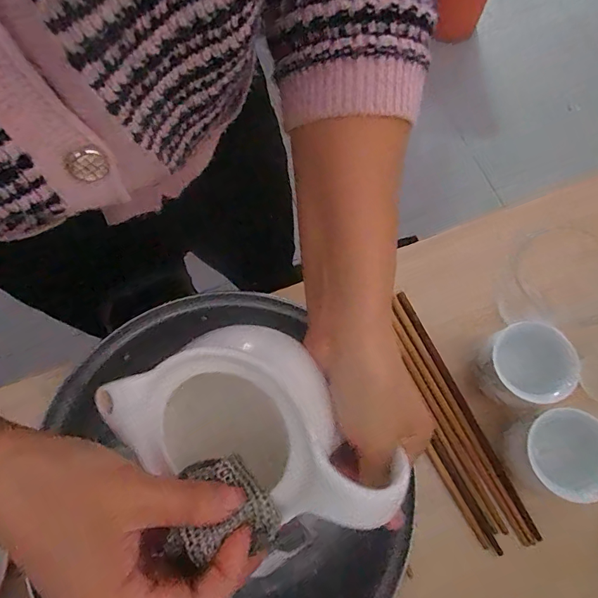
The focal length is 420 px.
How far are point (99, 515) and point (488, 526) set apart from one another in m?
0.31

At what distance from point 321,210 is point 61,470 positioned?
0.17 meters

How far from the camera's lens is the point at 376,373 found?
8.17 inches

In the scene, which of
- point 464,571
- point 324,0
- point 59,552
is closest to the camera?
point 59,552

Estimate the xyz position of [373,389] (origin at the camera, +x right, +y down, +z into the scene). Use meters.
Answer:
(0.037, 0.045, 0.208)

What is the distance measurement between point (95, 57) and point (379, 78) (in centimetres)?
12.6

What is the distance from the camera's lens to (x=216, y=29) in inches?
6.88

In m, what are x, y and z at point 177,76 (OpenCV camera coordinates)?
(-0.055, -0.100, 0.187)

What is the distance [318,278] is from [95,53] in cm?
13.6

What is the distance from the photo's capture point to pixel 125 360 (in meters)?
0.35

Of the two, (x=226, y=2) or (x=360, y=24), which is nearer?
(x=226, y=2)

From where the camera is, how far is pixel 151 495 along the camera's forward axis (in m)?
0.18

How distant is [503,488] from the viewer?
355 millimetres

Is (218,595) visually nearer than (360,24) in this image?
Yes

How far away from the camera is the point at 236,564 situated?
0.18 m

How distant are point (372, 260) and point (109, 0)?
0.15 m

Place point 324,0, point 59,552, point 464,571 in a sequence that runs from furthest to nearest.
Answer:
point 464,571, point 324,0, point 59,552

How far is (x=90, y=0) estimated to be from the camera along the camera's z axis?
13.7cm

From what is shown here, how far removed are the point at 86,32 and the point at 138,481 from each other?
17.8 cm

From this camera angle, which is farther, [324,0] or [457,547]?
[457,547]

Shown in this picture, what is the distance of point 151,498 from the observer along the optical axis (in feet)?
0.60

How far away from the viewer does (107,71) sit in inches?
6.28

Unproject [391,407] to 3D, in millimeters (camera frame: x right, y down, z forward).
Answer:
(47, 55, 212)
